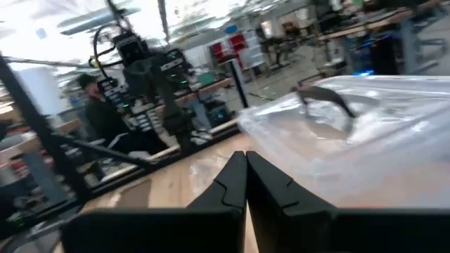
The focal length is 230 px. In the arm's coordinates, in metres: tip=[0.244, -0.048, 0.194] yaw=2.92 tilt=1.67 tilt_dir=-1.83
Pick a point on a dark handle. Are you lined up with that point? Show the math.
Dark handle: pixel (314, 92)
Spot straight below the gripper: (276, 242)
Offset right in the picture ≈ 0.096 m
Offset up in the picture ≈ 0.171 m
Picture right, in the arm's axes = (cos(yaw), sin(yaw)) = (cos(2.92), sin(2.92)) = (-0.976, 0.220)
Picture up, in the arm's axes = (-sin(yaw), cos(yaw)) = (-0.220, -0.976)
Move = offset right × picture right + offset up × picture up = 0.096 × (-0.976, 0.220) + 0.171 × (-0.220, -0.976) = (-0.131, -0.146) m
Goal = tip + move = (0.244, -0.048) + (-0.131, -0.146) = (0.113, -0.194) m
Distance to move = √((-0.131)² + (-0.146)²) = 0.196 m
Lined up (within 0.02 m)? 0.196 ≥ 0.02, so no
